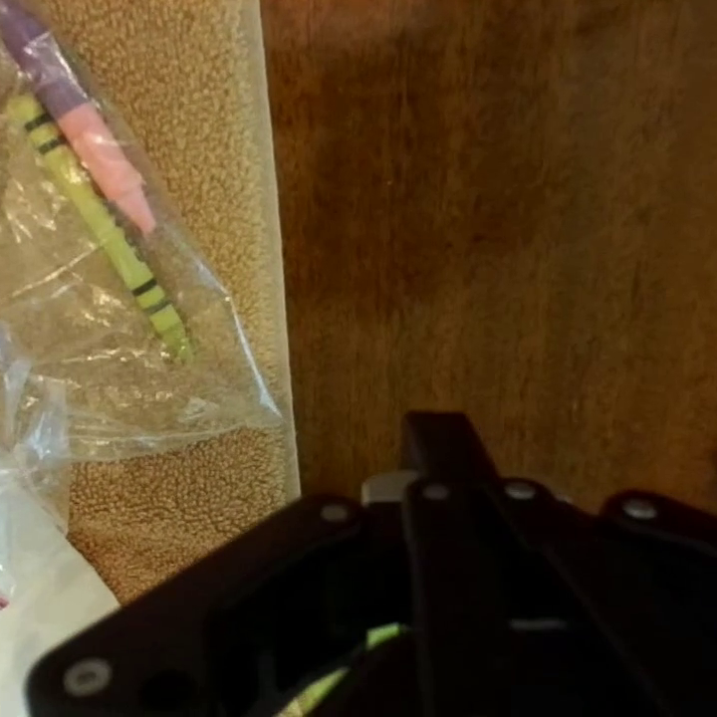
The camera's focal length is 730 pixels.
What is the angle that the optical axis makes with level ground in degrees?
70
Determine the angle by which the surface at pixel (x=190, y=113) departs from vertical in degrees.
88
